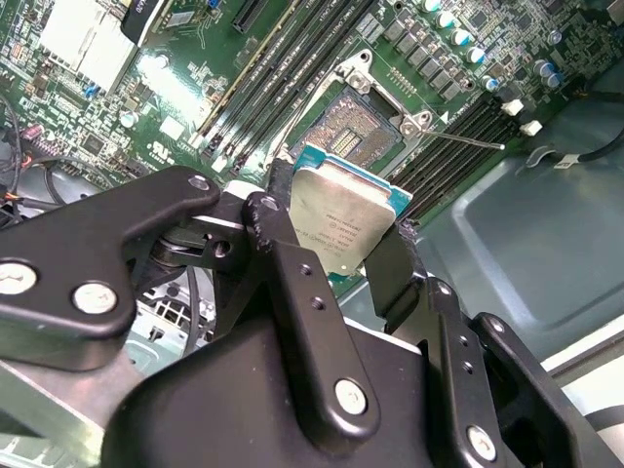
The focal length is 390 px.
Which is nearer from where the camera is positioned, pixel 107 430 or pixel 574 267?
pixel 107 430

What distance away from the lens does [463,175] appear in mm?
271

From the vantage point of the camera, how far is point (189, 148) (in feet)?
0.872

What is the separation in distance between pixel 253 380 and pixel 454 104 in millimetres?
236

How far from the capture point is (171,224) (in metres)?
0.093

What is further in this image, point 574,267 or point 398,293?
point 574,267

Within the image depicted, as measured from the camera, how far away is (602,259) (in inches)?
7.03

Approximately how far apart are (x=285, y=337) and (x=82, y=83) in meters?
0.249

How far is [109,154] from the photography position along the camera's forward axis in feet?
0.880

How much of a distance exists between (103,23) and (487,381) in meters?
0.256

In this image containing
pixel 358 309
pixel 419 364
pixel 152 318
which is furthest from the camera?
pixel 358 309

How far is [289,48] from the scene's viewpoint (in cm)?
22.9

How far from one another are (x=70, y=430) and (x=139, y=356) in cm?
22.3

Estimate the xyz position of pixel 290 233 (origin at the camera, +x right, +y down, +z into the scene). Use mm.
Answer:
(-5, 0, 101)

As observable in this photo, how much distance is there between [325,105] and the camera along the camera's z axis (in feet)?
0.814

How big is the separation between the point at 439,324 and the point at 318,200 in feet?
0.213

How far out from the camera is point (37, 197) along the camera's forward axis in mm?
273

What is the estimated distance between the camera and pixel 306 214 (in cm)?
14.8

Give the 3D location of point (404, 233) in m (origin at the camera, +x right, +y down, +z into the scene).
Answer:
(0.035, 0.001, 0.145)

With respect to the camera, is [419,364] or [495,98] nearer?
[419,364]

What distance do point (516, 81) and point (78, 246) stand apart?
0.262 metres

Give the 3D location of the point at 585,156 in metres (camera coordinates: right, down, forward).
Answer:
(0.153, -0.042, 0.213)

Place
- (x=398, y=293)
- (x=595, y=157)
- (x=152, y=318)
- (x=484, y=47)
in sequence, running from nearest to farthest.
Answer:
(x=398, y=293), (x=595, y=157), (x=484, y=47), (x=152, y=318)
